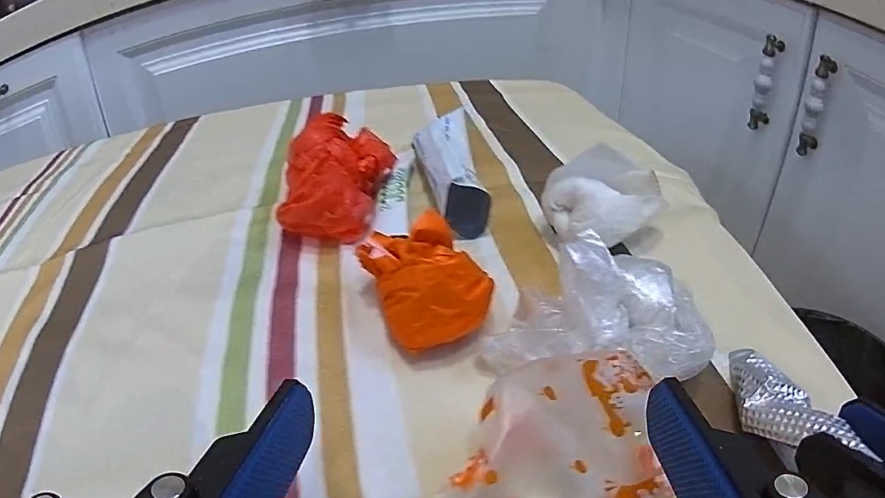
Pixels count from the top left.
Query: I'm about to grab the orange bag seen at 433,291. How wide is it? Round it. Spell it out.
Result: four centimetres
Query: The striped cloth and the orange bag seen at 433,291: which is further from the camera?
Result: the striped cloth
